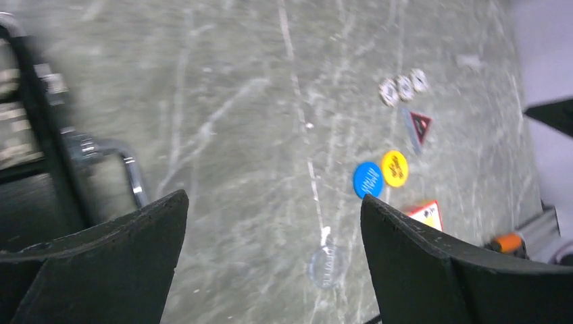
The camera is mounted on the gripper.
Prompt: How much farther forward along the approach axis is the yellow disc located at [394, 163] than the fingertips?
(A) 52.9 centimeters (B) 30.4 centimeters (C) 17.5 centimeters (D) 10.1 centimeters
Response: (C)

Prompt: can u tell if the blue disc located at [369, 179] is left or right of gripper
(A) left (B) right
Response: (B)

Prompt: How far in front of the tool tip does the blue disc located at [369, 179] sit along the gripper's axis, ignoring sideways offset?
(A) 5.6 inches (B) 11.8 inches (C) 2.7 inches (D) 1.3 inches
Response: (A)

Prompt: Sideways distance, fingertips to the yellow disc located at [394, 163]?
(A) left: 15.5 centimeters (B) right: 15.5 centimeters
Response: (B)

